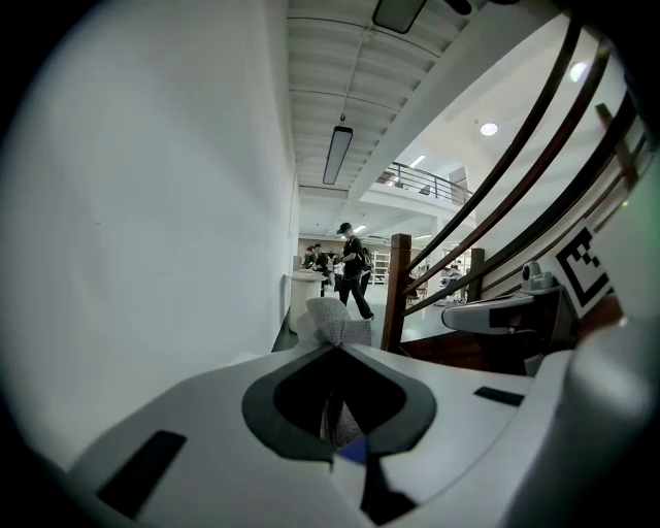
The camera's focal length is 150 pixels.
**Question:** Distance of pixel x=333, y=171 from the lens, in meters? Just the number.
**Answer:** 2.038

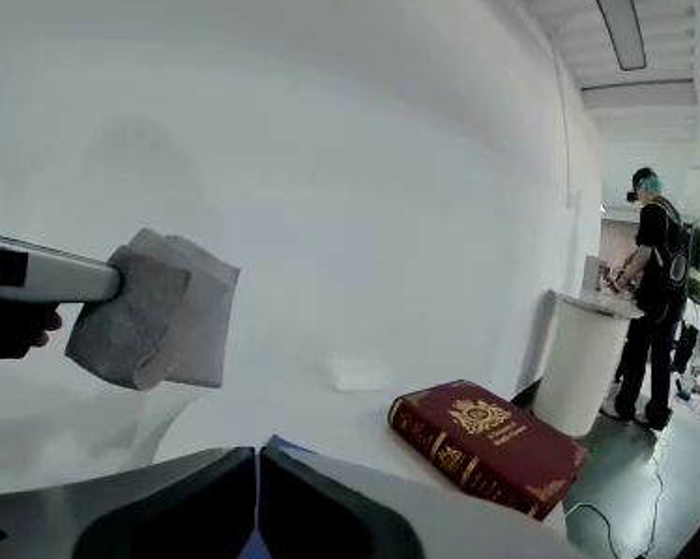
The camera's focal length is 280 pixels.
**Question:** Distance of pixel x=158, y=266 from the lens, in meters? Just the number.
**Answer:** 0.162

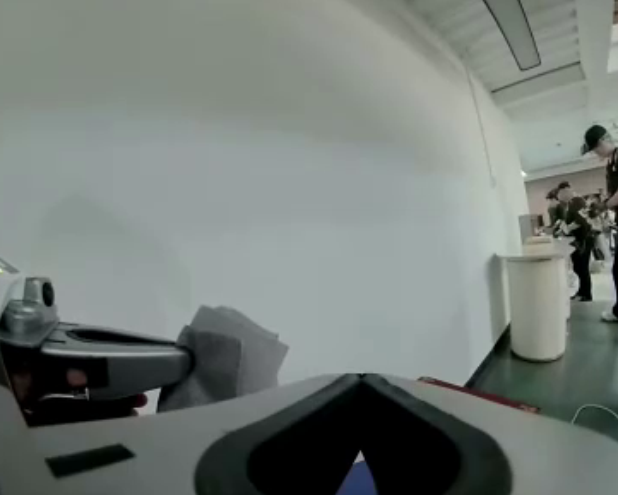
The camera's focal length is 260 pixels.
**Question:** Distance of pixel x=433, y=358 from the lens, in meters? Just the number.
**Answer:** 1.024

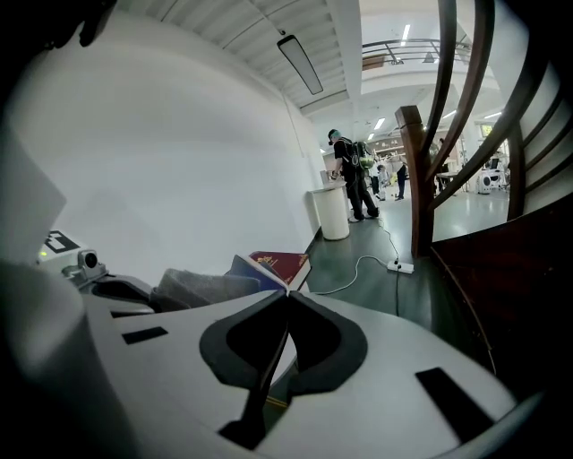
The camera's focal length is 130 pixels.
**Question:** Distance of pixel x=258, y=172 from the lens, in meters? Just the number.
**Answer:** 1.082

